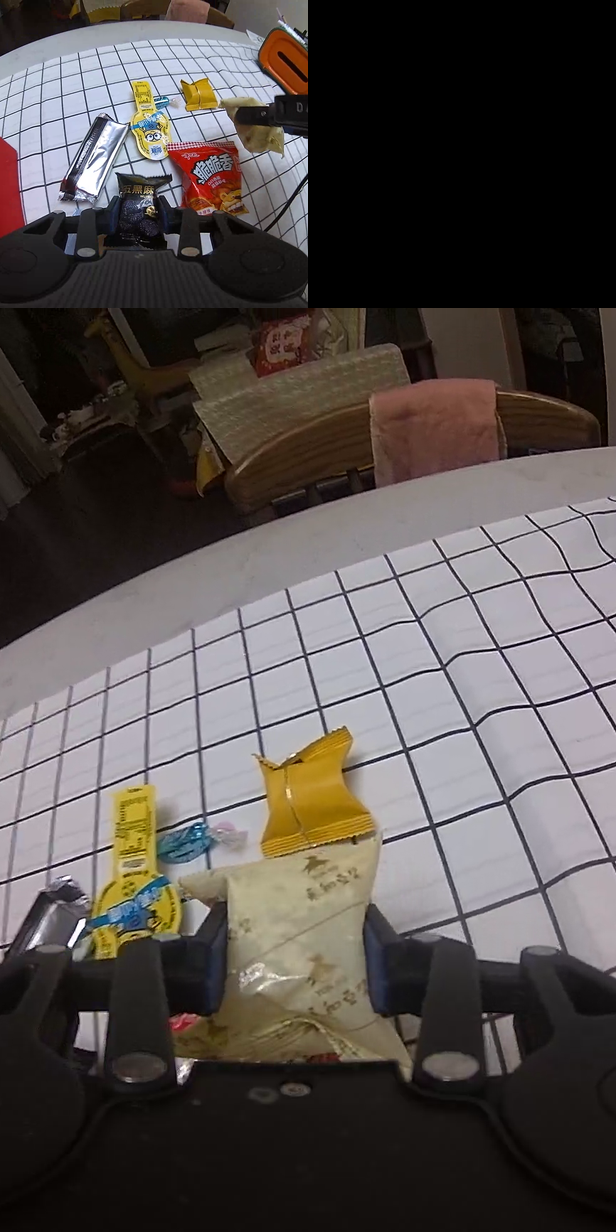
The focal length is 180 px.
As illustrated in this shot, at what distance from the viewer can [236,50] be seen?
0.38 metres

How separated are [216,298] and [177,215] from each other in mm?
67

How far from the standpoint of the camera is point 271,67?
0.34m

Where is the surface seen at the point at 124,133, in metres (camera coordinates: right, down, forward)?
(-0.036, -0.025, 0.216)

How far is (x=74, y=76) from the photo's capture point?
268mm

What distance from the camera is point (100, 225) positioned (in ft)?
0.32

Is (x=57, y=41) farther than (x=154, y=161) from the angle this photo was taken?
Yes

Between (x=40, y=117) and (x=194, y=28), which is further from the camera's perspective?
(x=194, y=28)

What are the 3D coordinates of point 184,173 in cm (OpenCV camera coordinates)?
(3.5, 2.2, 20.1)

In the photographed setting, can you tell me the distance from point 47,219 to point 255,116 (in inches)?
7.09

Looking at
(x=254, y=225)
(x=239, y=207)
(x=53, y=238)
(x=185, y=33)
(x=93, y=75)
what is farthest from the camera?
(x=185, y=33)

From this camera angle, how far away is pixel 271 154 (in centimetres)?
26.4

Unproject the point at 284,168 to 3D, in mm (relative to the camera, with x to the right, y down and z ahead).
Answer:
(236, 24, 258)

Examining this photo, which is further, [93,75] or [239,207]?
[93,75]

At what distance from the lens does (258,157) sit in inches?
10.11

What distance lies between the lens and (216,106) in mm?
275

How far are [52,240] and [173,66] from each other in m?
0.33

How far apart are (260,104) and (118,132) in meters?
0.17

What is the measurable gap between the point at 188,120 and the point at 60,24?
230.0 centimetres

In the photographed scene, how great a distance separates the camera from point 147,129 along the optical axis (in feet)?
0.75

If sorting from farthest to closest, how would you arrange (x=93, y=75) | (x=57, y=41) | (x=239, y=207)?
(x=57, y=41) > (x=93, y=75) > (x=239, y=207)

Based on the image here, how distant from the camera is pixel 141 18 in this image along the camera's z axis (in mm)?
498

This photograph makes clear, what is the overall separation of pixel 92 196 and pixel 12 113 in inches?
8.25
